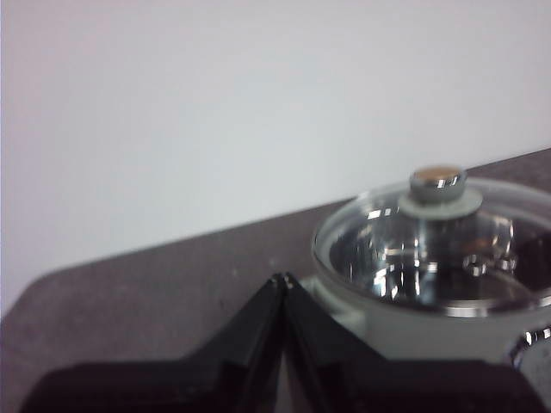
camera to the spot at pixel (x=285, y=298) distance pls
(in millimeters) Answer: 110 millimeters.
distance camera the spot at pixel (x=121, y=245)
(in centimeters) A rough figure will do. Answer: 80 centimeters.
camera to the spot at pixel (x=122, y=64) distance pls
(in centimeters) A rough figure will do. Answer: 69 centimeters.
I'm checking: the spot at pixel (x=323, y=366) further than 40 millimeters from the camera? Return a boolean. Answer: True
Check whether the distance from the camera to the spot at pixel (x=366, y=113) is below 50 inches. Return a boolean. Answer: True
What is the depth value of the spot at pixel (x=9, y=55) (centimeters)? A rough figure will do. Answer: 65 centimeters.
